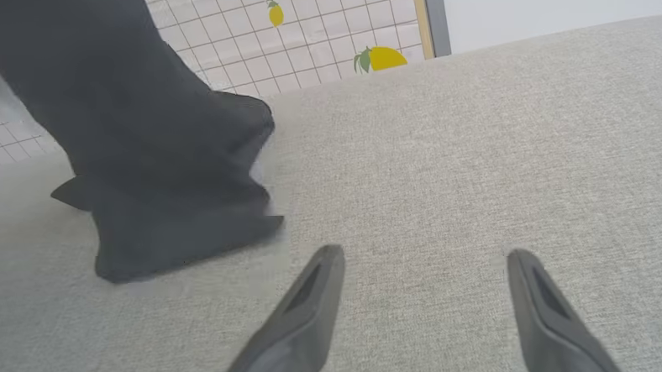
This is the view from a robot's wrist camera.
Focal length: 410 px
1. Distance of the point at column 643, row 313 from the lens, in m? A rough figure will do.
0.15 m
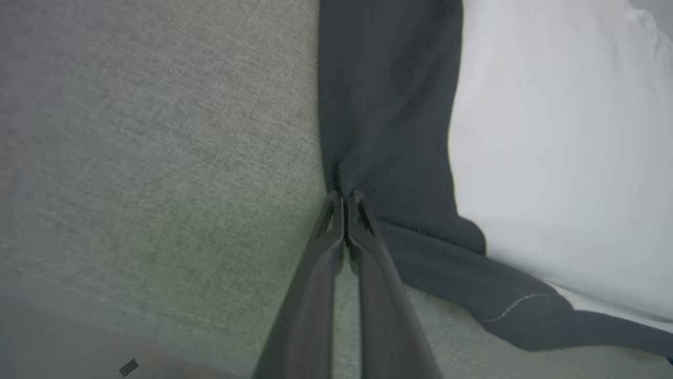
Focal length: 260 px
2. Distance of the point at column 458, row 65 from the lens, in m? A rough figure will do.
0.14 m
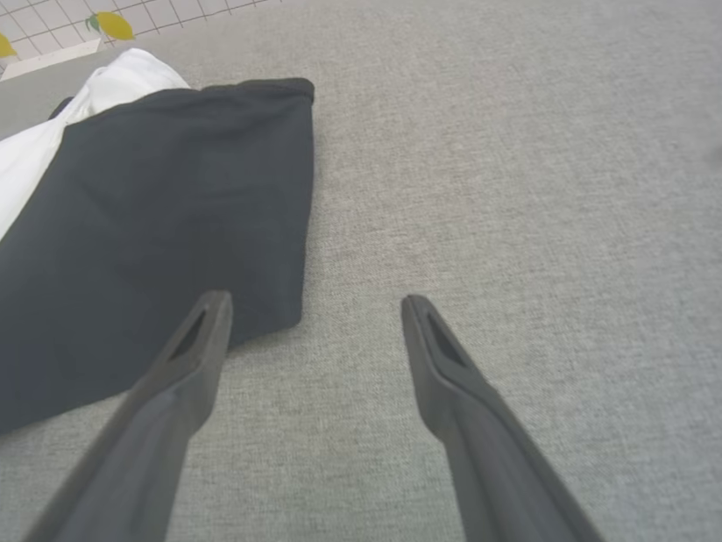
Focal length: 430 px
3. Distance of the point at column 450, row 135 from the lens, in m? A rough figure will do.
0.23 m
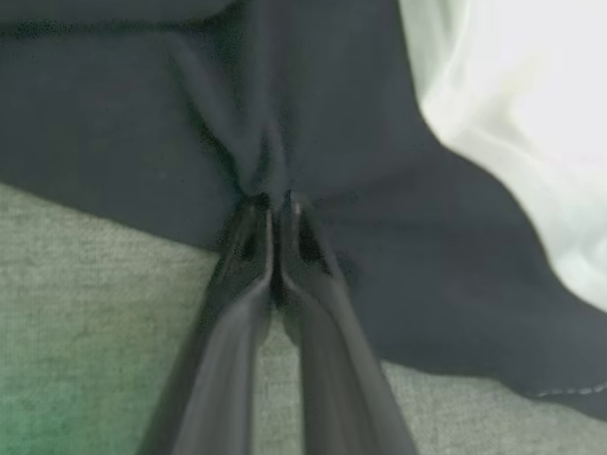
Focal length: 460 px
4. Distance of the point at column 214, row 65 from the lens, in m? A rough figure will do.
0.10 m
